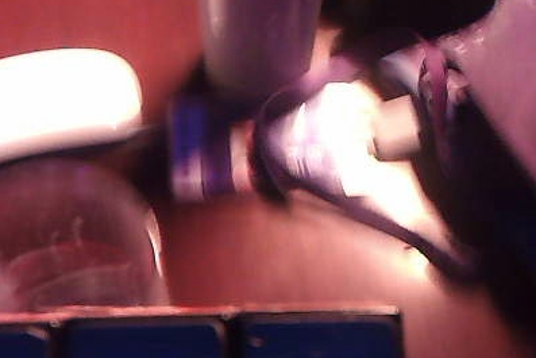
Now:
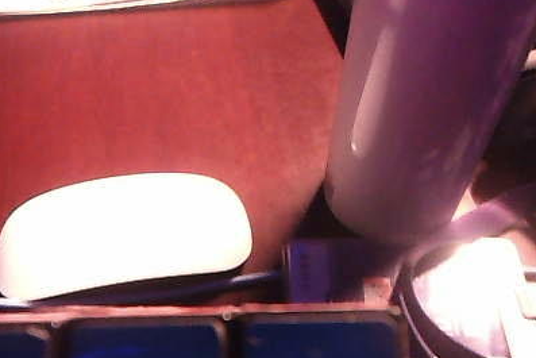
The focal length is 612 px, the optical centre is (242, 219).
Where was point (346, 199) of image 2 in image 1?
[216, 61]
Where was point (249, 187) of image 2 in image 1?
[141, 57]
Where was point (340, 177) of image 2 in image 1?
[210, 44]
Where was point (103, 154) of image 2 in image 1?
[14, 40]
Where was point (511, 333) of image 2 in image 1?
[344, 154]
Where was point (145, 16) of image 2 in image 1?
out of view
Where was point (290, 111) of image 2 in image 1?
out of view
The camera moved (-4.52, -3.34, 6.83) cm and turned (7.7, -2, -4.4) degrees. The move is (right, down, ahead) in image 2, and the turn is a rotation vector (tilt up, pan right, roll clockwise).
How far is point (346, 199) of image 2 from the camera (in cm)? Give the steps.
Same point in image 1: (216, 61)
Lens distortion: small
Corrected for the turn = (216, 61) rotated by (-7.7, 2, 4.4) degrees = (247, 146)
Shift in x = 247 − 346 = -99 px
Pixels from centre = 247 − 242 = 5 px
Depth = (focal length × move right − pixels from centre × move ahead) ÷ shift = (612 × (-4.52) − 5 × 6.83) ÷ (-99) = (-2766.24 − 34.15) ÷ (-99) = -2800.39 ÷ (-99) = 28.3 cm
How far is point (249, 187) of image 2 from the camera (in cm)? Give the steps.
Same point in image 1: (141, 57)
Lens distortion: small
Corrected for the turn = (141, 57) rotated by (-7.7, 2, 4.4) degrees = (174, 137)
Shift in x = 174 − 249 = -75 px
Pixels from centre = 174 − 242 = -68 px
Depth = (focal length × move right − pixels from centre × move ahead) ÷ shift = (612 × (-4.52) − (-68) × 6.83) ÷ (-75) = (-2766.24 − (-464.44)) ÷ (-75) = -2301.8 ÷ (-75) = 30.7 cm
